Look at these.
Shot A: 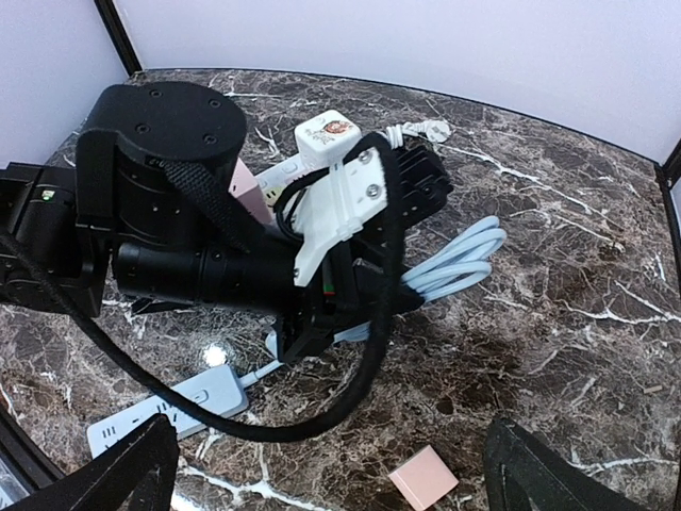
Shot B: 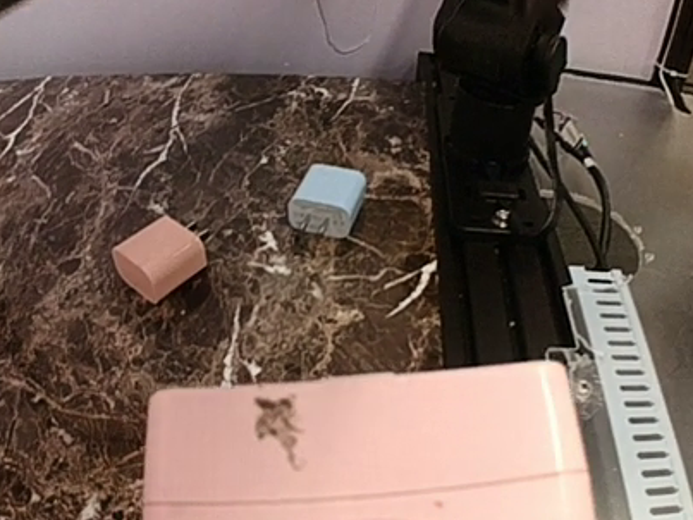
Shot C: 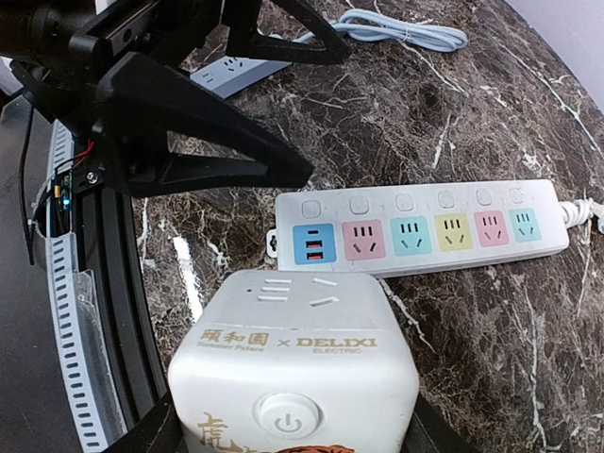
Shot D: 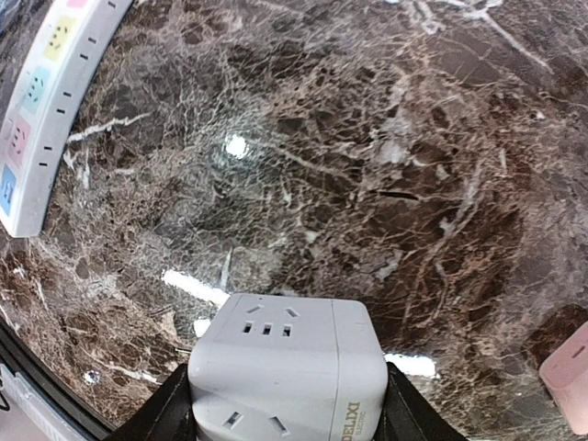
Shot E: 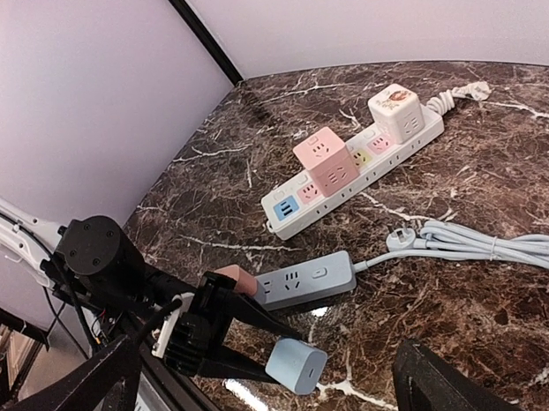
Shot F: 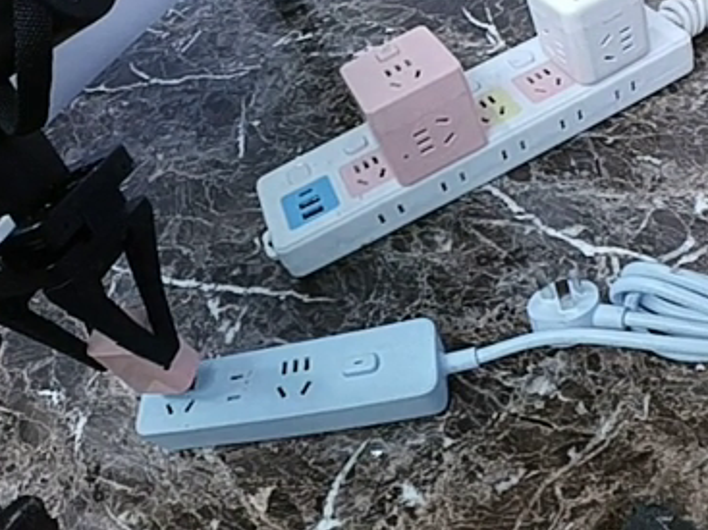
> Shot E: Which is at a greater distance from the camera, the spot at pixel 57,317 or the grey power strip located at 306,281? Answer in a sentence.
The farther one is the spot at pixel 57,317.
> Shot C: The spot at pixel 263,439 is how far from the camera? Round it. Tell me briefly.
Close to 6 centimeters.
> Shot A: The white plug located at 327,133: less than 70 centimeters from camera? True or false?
True
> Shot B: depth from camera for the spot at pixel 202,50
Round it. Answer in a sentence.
The depth is 63 centimeters.
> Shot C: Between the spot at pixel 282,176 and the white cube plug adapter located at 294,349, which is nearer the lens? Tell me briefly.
Closer: the white cube plug adapter located at 294,349
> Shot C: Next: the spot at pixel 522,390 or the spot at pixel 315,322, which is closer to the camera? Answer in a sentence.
Pretty sure it's the spot at pixel 315,322.
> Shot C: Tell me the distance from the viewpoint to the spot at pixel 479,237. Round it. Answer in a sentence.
The spot at pixel 479,237 sits about 26 centimeters away.
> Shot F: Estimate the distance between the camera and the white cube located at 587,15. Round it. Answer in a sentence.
It's about 34 centimeters away.
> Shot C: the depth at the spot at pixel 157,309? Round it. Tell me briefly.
29 centimeters, roughly.
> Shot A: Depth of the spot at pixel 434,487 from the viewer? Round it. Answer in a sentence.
It's about 24 centimeters away.
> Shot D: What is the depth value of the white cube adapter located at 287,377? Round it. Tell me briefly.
Depth: 8 centimeters.
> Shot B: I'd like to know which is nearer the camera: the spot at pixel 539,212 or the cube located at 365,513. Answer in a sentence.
I'd say the cube located at 365,513.
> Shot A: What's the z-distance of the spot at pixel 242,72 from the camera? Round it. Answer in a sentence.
It's 64 centimeters away.
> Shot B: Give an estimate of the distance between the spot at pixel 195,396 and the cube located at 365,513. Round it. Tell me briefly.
About 3 centimeters.
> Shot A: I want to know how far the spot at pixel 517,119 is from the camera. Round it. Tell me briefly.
50 centimeters or so.
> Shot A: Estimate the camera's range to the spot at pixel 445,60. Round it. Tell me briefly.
Approximately 51 centimeters.
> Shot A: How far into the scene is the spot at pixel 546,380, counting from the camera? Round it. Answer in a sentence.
The depth is 30 centimeters.
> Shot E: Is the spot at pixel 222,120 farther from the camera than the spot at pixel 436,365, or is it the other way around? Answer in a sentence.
The spot at pixel 222,120 is the more distant one.
